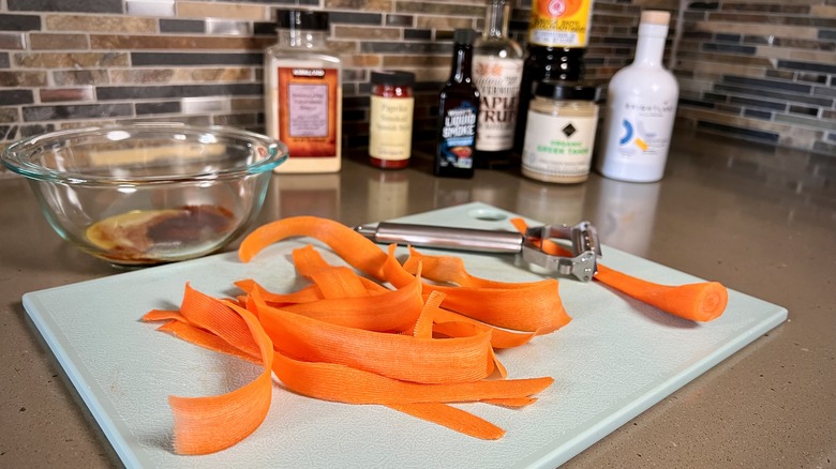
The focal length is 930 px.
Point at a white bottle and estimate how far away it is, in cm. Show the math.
Location: (640, 109)
Opposite edges: (627, 180), (657, 11)
Size in pixels = √((657 - 627)² + (180 - 11)²) = 172 px
Real size ≈ 22.5 cm
Depth = focal length · real size / size in pixels = 930 · 22.5 / 172 = 121.7 cm
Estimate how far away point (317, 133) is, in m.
1.159
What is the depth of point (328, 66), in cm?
113.0
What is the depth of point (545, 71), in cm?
128.2
